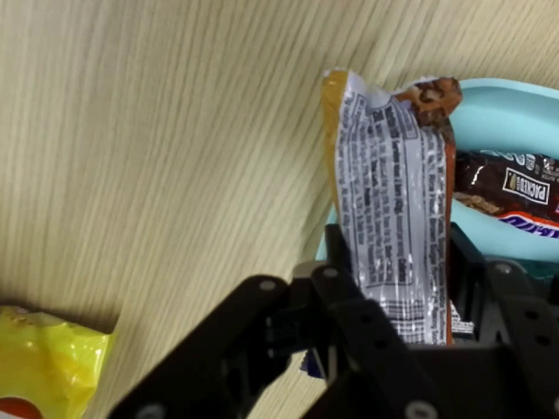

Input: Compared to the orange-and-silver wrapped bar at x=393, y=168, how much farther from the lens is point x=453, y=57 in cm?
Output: Around 6 cm, I think.
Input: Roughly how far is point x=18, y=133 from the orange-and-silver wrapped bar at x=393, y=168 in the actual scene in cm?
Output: That's roughly 18 cm.
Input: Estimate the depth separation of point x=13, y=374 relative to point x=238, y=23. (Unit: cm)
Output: About 3 cm.
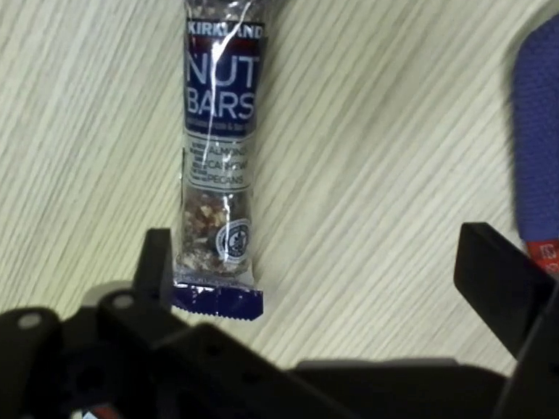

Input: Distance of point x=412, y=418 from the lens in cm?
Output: 9 cm, roughly.
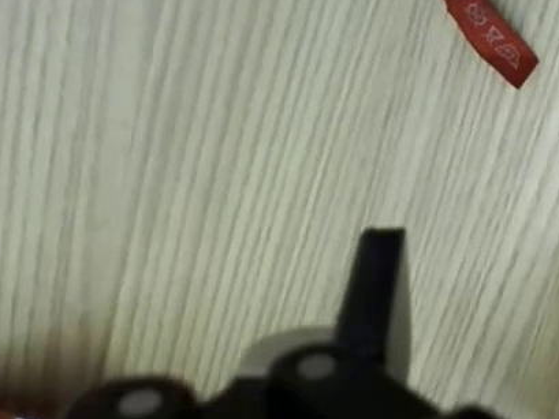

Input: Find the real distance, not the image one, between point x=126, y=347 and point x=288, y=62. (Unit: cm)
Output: I'd say 12 cm.
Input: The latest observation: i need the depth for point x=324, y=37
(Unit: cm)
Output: It's 31 cm away.
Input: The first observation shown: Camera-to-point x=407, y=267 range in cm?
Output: I'd say 15 cm.
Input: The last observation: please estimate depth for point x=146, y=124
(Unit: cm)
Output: The depth is 34 cm.
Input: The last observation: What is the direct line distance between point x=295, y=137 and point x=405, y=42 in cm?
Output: Around 5 cm, point to point.
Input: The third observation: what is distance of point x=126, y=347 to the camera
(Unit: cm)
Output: The camera is 37 cm from point x=126, y=347.
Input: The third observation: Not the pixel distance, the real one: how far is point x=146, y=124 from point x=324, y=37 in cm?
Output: About 7 cm, straight-line.
